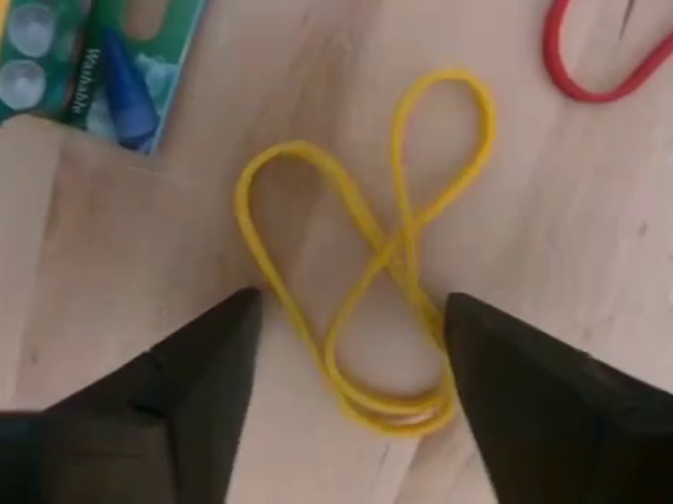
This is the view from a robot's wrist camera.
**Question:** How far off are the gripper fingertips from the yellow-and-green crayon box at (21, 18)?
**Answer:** roughly 8.0 centimetres

